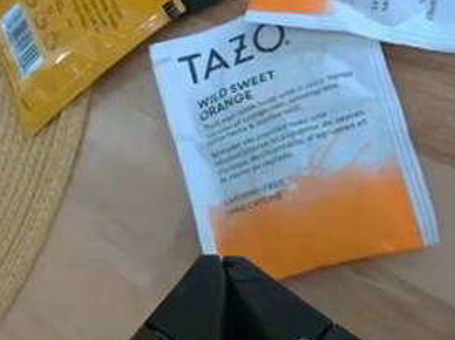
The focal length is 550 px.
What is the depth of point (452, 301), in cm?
13.4
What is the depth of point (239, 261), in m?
0.10
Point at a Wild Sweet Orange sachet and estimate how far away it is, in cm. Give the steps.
Position in the image: (299, 155)
Opposite edges: (263, 27), (327, 266)
Size in pixels = sqrt((327 - 263)^2 + (266 - 27)^2) = 247 px
Real size: about 7.2 cm
Distance from the camera = focal length * real size / size in pixels = 550 * 7.2 / 247 = 16.0 cm
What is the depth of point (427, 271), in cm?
13.8
